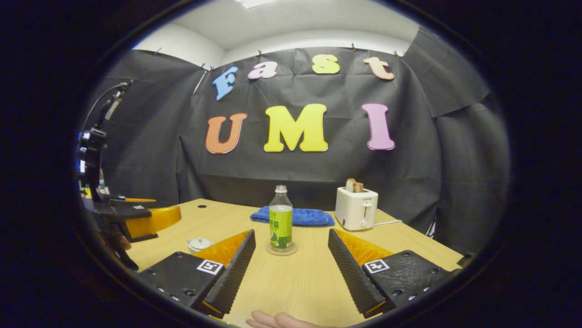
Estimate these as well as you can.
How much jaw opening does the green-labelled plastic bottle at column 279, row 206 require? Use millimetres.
I'd estimate 56 millimetres.
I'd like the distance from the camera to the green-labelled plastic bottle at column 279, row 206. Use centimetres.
That's 34.7 centimetres.
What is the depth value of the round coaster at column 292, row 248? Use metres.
0.358 metres.
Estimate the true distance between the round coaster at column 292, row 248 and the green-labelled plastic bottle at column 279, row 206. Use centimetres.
About 15.8 centimetres.
